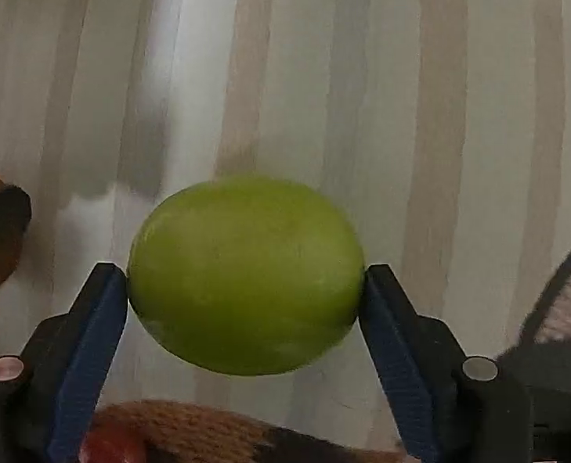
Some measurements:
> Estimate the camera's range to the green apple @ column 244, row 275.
10.3 centimetres.
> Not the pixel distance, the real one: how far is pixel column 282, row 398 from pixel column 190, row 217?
8.7 centimetres.
